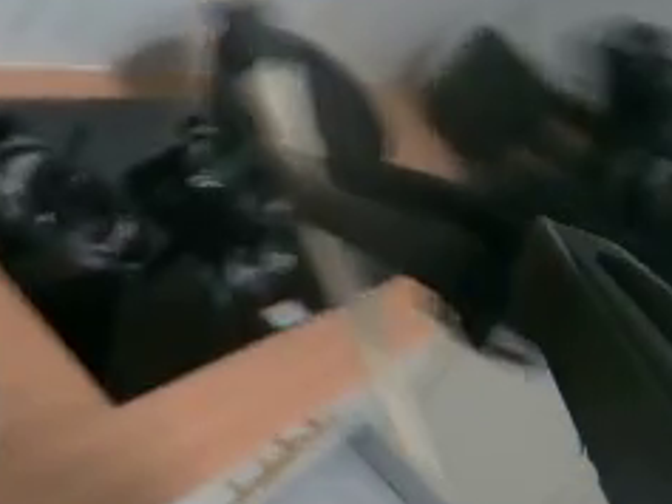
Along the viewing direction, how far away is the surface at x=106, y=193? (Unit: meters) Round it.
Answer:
~1.02 m
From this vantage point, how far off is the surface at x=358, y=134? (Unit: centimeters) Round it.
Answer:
~132 cm
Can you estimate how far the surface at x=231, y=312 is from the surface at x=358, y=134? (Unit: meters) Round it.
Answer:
~0.40 m
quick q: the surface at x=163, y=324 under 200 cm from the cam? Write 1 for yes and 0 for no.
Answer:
1
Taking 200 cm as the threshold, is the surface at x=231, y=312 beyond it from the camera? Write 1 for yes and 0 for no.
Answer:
0
